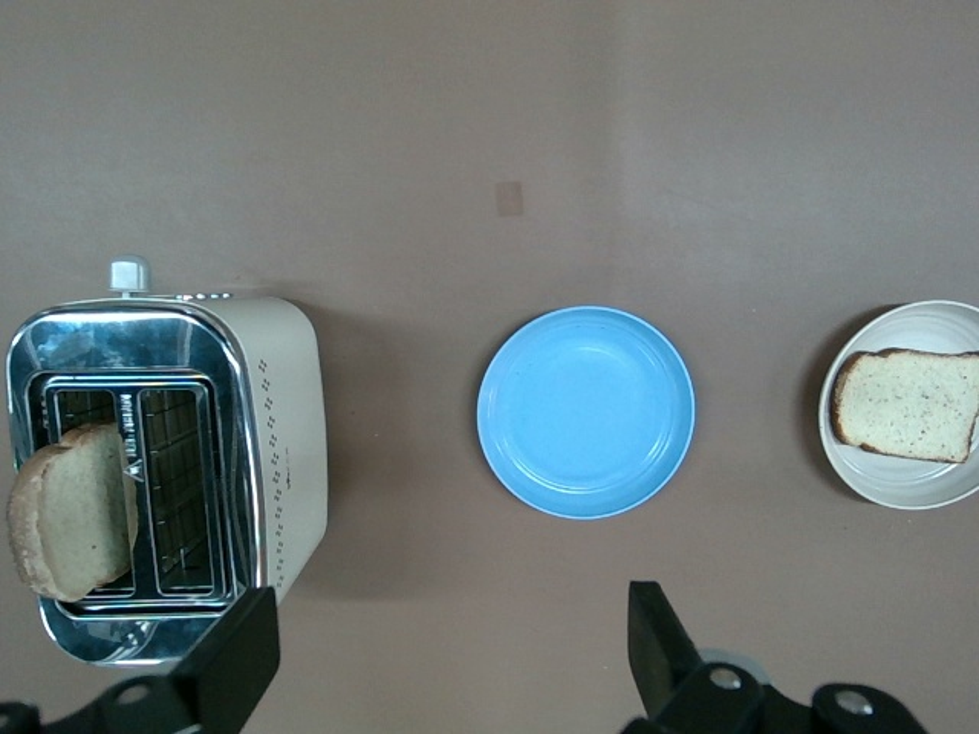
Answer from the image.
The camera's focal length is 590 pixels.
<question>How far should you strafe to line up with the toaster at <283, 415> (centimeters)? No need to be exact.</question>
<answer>Should be 14 cm to the left.</answer>
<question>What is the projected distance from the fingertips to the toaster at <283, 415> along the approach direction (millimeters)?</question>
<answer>Approx. 270 mm.</answer>
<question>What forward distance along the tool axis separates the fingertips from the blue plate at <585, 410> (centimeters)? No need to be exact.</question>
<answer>39 cm forward.</answer>
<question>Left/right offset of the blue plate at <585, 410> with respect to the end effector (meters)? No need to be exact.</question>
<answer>My estimate is 0.09 m to the right.</answer>
